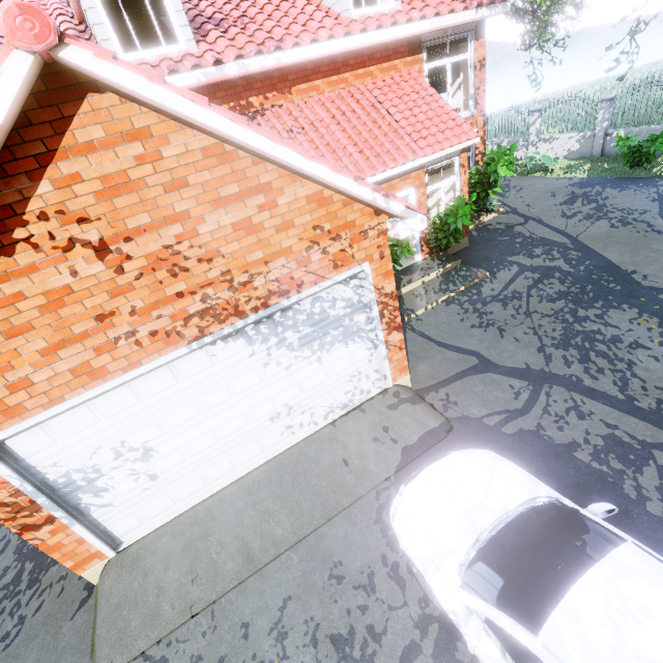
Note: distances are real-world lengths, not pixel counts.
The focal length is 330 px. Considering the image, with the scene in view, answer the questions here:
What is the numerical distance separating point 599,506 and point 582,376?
332cm

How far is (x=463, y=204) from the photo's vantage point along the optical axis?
9.74 meters

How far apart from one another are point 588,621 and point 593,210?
1302 cm

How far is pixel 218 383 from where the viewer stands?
4.72 m

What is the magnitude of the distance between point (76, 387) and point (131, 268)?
1528 millimetres

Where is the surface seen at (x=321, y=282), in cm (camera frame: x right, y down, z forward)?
(-14, -71, 476)

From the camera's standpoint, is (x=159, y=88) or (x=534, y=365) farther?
(x=534, y=365)

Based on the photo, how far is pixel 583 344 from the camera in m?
6.46

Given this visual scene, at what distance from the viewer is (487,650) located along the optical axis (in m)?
2.76

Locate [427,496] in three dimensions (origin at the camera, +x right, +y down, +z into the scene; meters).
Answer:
(1.14, 1.97, 3.95)

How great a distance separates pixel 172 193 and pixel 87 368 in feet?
7.16

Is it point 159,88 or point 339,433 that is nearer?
point 159,88

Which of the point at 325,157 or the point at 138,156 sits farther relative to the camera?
the point at 325,157

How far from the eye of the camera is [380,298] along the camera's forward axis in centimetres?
540

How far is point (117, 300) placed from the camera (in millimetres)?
3639

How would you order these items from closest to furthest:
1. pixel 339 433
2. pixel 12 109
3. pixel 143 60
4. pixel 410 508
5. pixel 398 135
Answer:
pixel 12 109 < pixel 410 508 < pixel 339 433 < pixel 143 60 < pixel 398 135

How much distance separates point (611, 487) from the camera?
4.32m

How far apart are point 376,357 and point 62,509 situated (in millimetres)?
4997

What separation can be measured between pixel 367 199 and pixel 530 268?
279 inches

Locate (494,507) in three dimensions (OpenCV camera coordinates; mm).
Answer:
(1755, 1889, 3566)

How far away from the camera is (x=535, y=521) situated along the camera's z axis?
334 centimetres

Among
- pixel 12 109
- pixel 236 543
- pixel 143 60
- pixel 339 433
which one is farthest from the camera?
pixel 143 60

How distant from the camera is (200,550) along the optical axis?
4.74m
